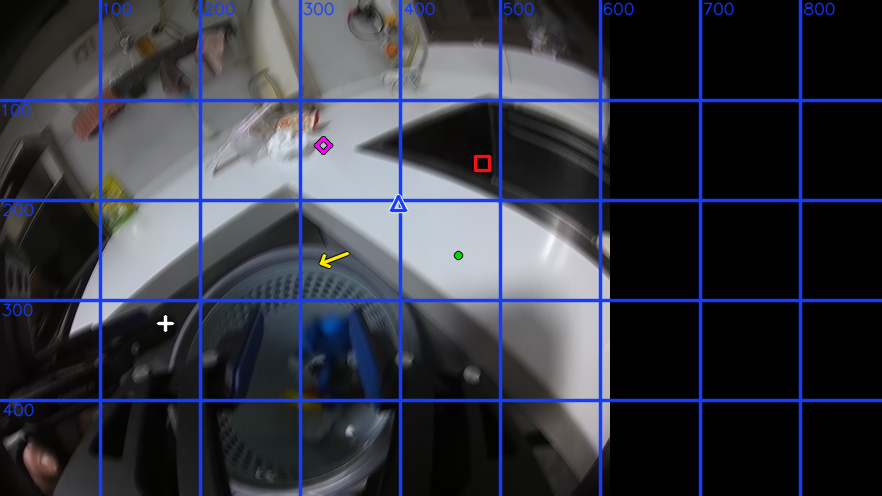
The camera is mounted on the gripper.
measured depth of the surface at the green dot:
11.4 centimeters
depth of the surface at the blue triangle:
16.3 centimeters
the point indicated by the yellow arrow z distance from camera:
26.0 centimeters
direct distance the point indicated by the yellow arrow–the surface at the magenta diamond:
17.6 centimeters
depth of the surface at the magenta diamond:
31.1 centimeters
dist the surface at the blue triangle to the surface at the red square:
39.7 centimeters
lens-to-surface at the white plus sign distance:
13.6 centimeters
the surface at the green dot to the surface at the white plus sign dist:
19.0 centimeters
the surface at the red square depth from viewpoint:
36.1 centimeters
